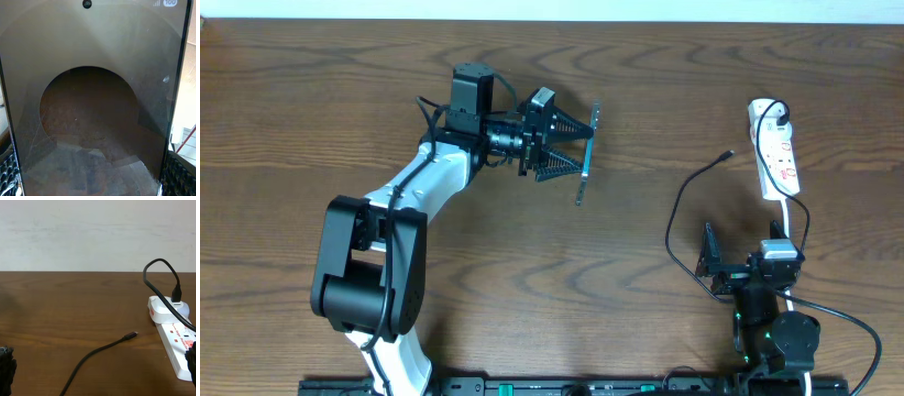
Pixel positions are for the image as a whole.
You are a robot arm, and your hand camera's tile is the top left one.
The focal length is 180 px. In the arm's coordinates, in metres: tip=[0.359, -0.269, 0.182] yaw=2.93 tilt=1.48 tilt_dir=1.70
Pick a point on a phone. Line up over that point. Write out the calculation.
Phone: at (88, 109)
Spot straight below the gripper: (88, 161)
Error right in the image ≈ 0.029 m
Error up in the image ≈ 0.012 m
Image right, in the arm's axes = (cos(yaw), sin(yaw)) = (cos(2.93), sin(2.93)) = (-0.978, 0.210)
Image up, in the arm's axes = (-sin(yaw), cos(yaw)) = (-0.210, -0.978)
Move = error right × image right + error up × image up = 0.029 × (-0.978, 0.210) + 0.012 × (-0.210, -0.978) = (-0.031, -0.006) m
Goal = tip + move = (0.359, -0.269) + (-0.031, -0.006) = (0.328, -0.275) m
Length of the move = √((-0.031)² + (-0.006)²) = 0.032 m
Lined up before moving (within 0.02 m)? 0.032 ≥ 0.02, so no
